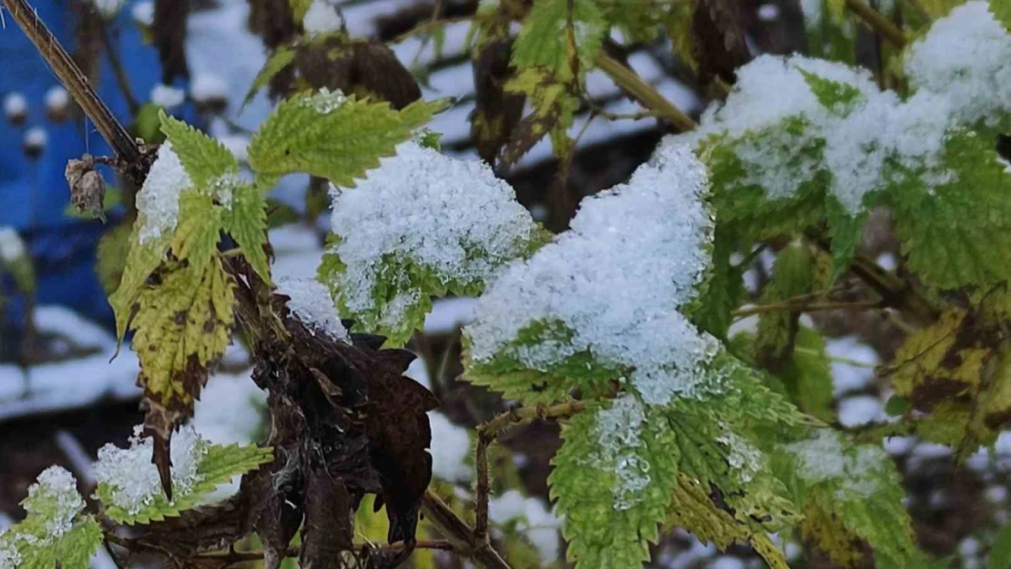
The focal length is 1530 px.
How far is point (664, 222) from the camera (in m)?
0.34
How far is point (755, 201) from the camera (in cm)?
38.4
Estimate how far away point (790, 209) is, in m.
0.39
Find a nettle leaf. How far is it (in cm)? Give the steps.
Location: (333, 136)
Endpoints: (249, 149), (443, 106)
Size in pixels = √((443 - 249)² + (149 - 106)²) = 199 px
Real size ≈ 4.0 cm
Depth = focal length · real size / size in pixels = 1530 · 4.0 / 199 = 30.8 cm
